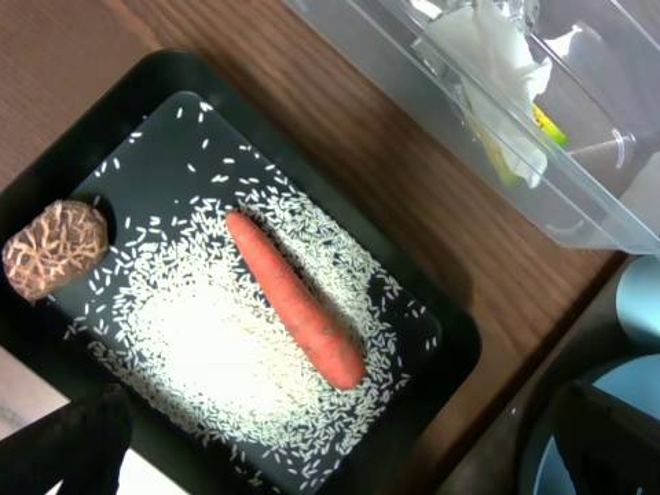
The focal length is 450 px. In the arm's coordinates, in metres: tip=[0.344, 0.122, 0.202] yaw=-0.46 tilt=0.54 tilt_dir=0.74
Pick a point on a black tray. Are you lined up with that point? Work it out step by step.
Black tray: at (169, 73)
Spot straight below the gripper: (276, 313)
Offset right in the picture ≈ -0.068 m
Offset up in the picture ≈ 0.146 m
Picture right, in the arm's axes = (cos(yaw), sin(yaw)) = (cos(-0.46), sin(-0.46)) = (0.896, -0.444)
Picture up, in the arm's axes = (-sin(yaw), cos(yaw)) = (0.444, 0.896)
Move = offset right × picture right + offset up × picture up = -0.068 × (0.896, -0.444) + 0.146 × (0.444, 0.896) = (0.004, 0.161) m
Goal = tip + move = (0.344, 0.122) + (0.004, 0.161) = (0.348, 0.283) m
Distance to move = √(0.004² + 0.161²) = 0.161 m
Lined up (within 0.02 m)? 0.161 ≥ 0.02, so no
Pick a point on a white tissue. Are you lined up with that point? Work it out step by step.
White tissue: at (479, 36)
Spot straight below the gripper: (276, 313)
Offset right in the picture ≈ 0.124 m
Offset up in the picture ≈ 0.180 m
Picture right, in the arm's axes = (cos(yaw), sin(yaw)) = (cos(-0.46), sin(-0.46)) = (0.896, -0.444)
Picture up, in the arm's axes = (-sin(yaw), cos(yaw)) = (0.444, 0.896)
Move = offset right × picture right + offset up × picture up = 0.124 × (0.896, -0.444) + 0.180 × (0.444, 0.896) = (0.191, 0.106) m
Goal = tip + move = (0.344, 0.122) + (0.191, 0.106) = (0.535, 0.228) m
Distance to move = √(0.191² + 0.106²) = 0.218 m
Lined up (within 0.02 m)? 0.218 ≥ 0.02, so no
